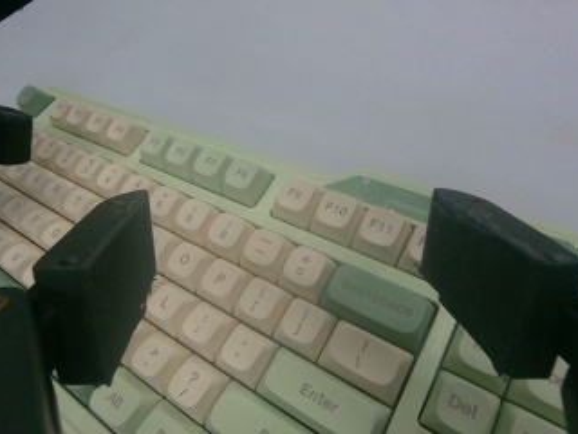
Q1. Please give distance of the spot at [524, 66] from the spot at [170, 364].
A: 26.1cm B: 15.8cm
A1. A

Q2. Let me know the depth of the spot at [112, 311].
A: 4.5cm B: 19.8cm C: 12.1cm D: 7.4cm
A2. D

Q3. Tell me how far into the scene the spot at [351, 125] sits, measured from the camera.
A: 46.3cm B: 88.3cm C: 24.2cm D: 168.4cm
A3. C

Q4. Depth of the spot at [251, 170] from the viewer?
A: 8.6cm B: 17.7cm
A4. B

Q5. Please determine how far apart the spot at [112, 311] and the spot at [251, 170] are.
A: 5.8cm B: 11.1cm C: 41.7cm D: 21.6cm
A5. B

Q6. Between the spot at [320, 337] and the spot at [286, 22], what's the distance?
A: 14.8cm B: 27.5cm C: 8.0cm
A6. B

